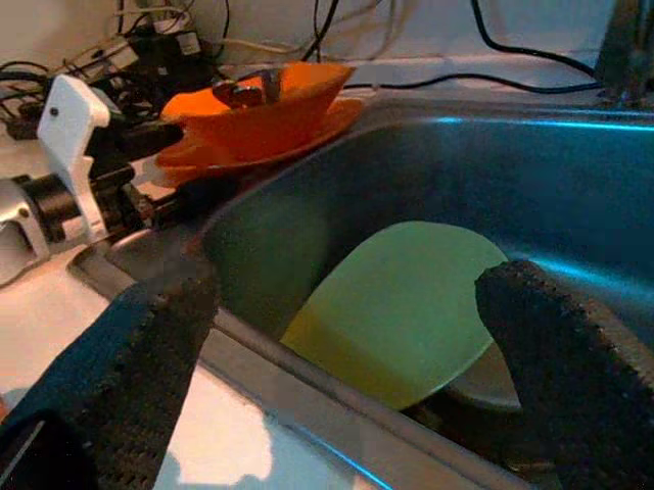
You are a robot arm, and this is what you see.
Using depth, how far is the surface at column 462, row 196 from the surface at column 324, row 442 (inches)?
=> 14.7 in.
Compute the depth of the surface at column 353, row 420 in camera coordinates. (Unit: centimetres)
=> 15.7 cm.
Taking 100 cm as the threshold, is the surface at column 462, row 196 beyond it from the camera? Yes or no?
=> No.
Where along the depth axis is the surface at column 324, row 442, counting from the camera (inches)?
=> 5.9 in.
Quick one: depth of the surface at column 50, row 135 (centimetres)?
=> 26.7 cm.
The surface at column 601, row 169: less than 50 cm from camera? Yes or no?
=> Yes.
